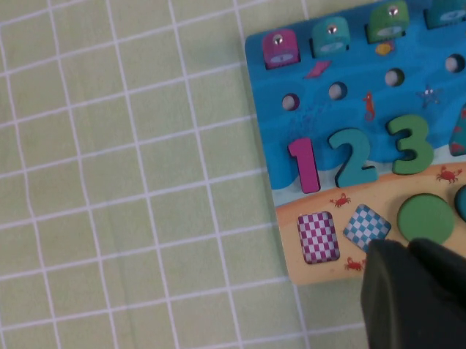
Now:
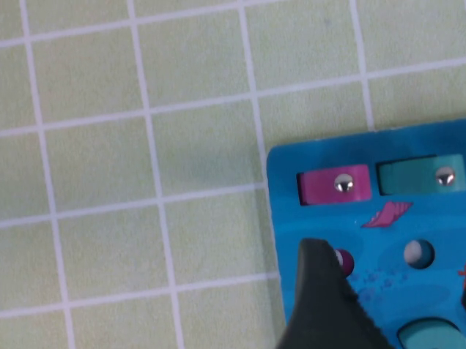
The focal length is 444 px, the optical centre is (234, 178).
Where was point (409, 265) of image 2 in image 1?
[332, 98]
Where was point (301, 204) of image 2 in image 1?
[266, 69]
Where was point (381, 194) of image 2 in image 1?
[313, 57]
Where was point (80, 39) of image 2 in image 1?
out of view
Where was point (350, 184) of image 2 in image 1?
[280, 40]
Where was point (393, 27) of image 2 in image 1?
out of view
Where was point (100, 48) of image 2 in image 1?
out of view
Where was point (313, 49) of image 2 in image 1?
out of view
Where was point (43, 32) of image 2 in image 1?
out of view
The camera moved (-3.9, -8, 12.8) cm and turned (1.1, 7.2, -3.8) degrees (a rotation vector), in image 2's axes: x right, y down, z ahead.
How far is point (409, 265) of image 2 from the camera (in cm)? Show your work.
Same point in image 1: (332, 98)
Lens distortion: small
Corrected for the turn = (332, 98) rotated by (-1.1, -7.2, 3.8) degrees = (279, 113)
Parallax in y = 113 - 265 = -152 px
Pixels from centre = 113 - 178 = -65 px
Depth = (focal length * move down - pixels from centre * move ahead) / parallax = (444 * (-8) - (-65) * 12.8) / (-152) = (-3552 - (-832)) / (-152) = -2720 / (-152) = 17.9 cm
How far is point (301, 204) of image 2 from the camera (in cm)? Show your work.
Same point in image 1: (266, 69)
Lens distortion: small
Corrected for the turn = (266, 69) rotated by (-1.1, -7.2, 3.8) degrees = (217, 79)
Parallax in y = 79 - 204 = -125 px
Pixels from centre = 79 - 178 = -99 px
Depth = (focal length * move down - pixels from centre * move ahead) / parallax = (444 * (-8) - (-99) * 12.8) / (-125) = (-3552 - (-1267.2)) / (-125) = -2284.8 / (-125) = 18.3 cm
